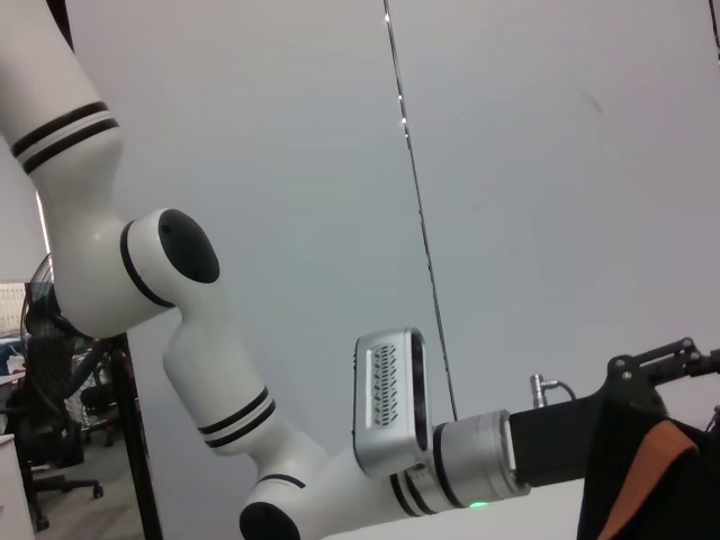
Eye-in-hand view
Query: What's the distance to pixel (519,375) from the camera position? Give it in inches.
Result: 33.9 in
Query: What's the distance from my viewpoint to pixel (389,151)? Give it in inches.
Result: 33.4 in
Query: Not the pixel distance, the real one: how far is pixel (534,51) from pixel (675,293)? Give it in inches.
Result: 13.7 in
Query: Pixel (209,486) from pixel (369,278), distance? Give it in inches.
Result: 12.9 in
Query: Not the pixel distance, the real one: how far is pixel (389,151) from pixel (519,375)? Give it in inches.
Result: 12.8 in
Query: Would you say pixel (369,278) lies more than 10 in from where the camera is?
Result: yes
Query: Does the gap between the lens and pixel (209,486) exceed 18 in?
Result: yes
